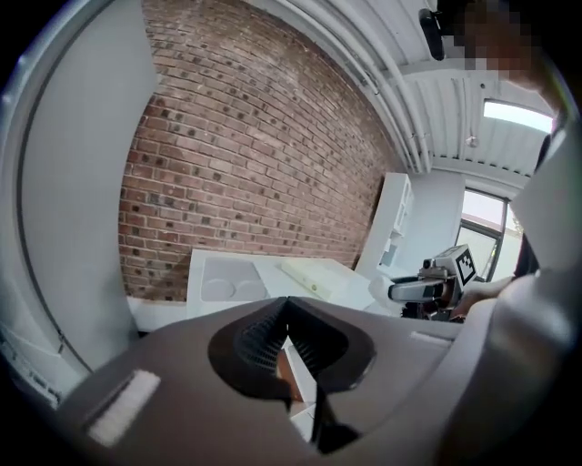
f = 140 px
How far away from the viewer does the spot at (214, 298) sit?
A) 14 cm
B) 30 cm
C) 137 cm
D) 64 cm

B

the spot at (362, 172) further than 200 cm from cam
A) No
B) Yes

A

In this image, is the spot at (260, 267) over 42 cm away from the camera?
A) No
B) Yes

B

